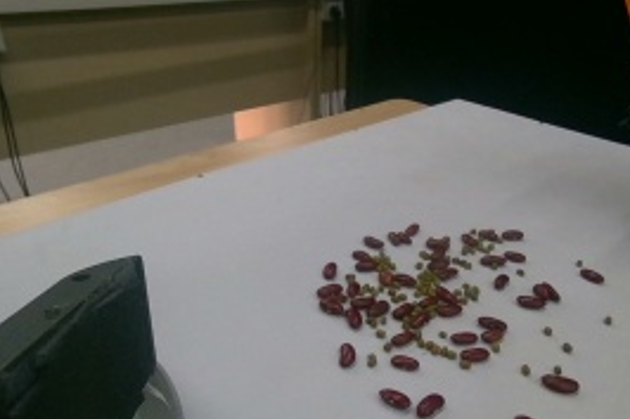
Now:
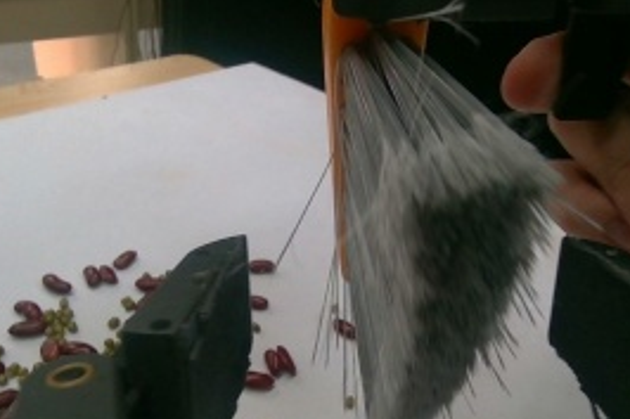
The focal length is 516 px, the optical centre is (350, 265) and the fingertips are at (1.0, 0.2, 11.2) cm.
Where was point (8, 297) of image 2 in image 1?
[344, 249]
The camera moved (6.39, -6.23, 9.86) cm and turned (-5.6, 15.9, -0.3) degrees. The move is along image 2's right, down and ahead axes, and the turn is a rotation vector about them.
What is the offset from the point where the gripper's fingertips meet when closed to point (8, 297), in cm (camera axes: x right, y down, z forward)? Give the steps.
In image 1: (344, 249)
Lens distortion: small
Corrected for the turn = (344, 249) rotated by (5.6, -15.9, 0.3) degrees = (196, 196)
Disparity in x = 196 - 8 = 188 px
Pixels from centre = 196 - 350 = -154 px
Depth = (focal length · move right - pixels from centre · move ahead) / disparity = (516 · 6.39 - (-154) · 9.86) / 188 = (3297.24 - (-1518.44)) / 188 = 4815.68 / 188 = 25.6 cm
Right of the camera ≈ -17.2 cm
Down from the camera ≈ 1.6 cm
Offset = (right, down, depth) - fingertips = (-17.2, 1.6, 25.6) - (1.0, 0.2, 11.2) = (-18.2, 1.4, 14.4) cm
Between the fingers? no
